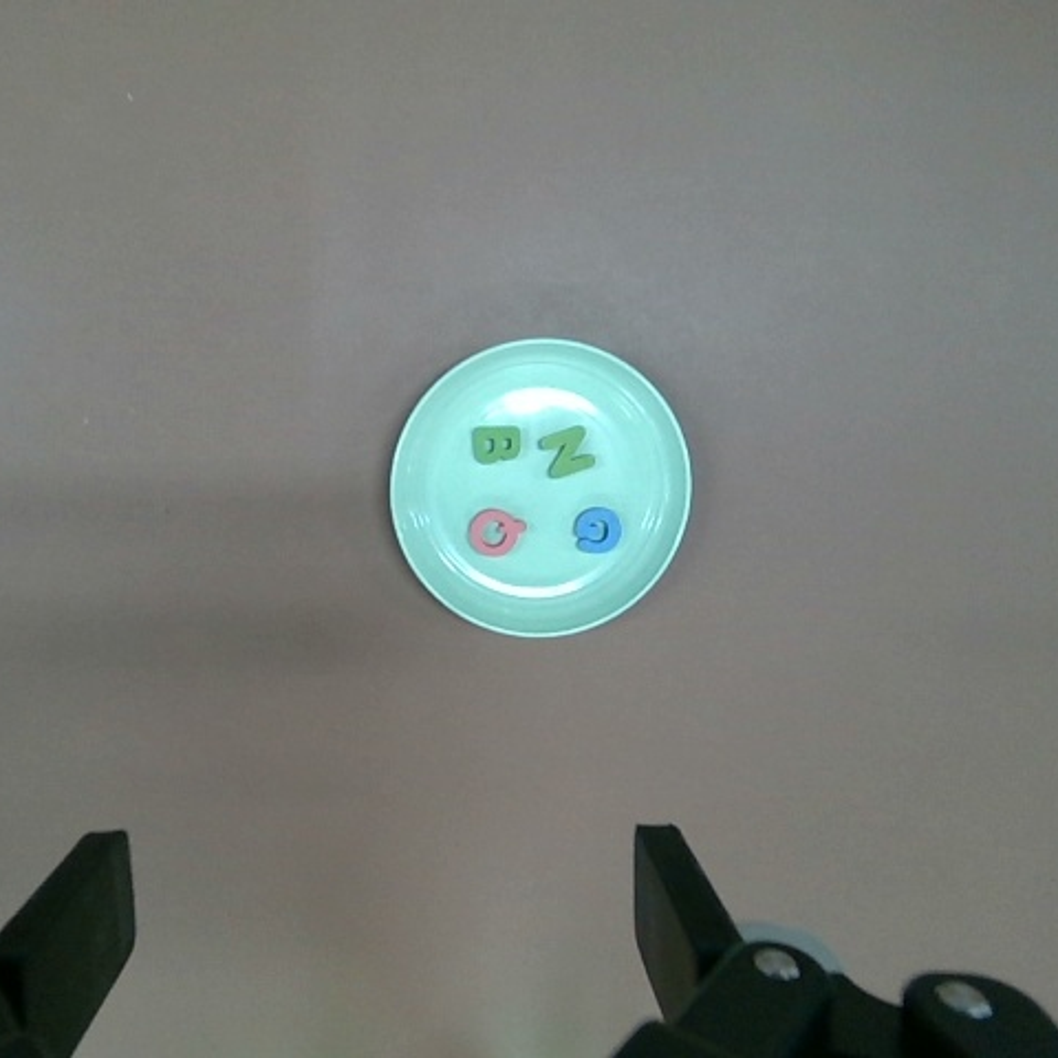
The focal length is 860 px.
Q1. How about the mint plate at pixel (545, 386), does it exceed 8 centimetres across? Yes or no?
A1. yes

